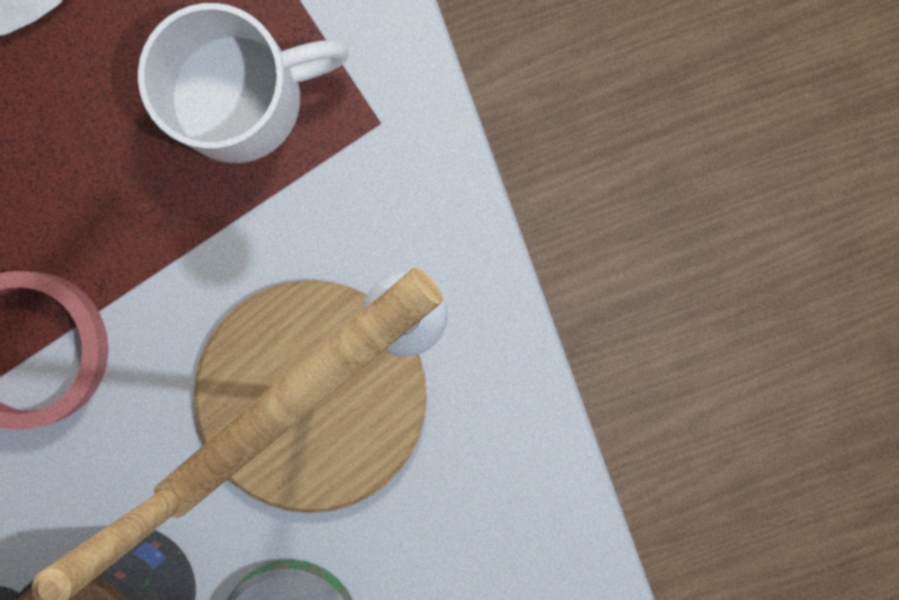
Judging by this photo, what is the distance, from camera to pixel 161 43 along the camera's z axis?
71.8cm

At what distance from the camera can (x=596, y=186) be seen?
1.405 metres

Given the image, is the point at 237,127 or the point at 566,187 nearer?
the point at 237,127

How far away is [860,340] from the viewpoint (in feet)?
4.613

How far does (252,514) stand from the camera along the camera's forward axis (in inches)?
30.96

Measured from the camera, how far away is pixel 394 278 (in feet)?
1.527

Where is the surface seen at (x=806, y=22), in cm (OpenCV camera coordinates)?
(39.4, -30.6, 140.4)

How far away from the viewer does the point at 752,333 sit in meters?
1.406

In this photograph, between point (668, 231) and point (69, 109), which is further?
point (668, 231)

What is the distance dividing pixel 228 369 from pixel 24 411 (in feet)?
0.422

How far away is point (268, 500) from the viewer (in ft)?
2.534

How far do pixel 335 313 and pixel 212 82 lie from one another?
0.161m

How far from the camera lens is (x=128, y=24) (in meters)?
0.784

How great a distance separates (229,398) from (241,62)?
205 millimetres

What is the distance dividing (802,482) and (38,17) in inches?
38.37

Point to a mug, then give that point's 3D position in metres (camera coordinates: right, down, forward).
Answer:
(227, 81), at (-0.136, -0.134, 0.780)

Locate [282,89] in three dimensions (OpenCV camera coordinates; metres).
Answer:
(-0.093, -0.117, 0.708)
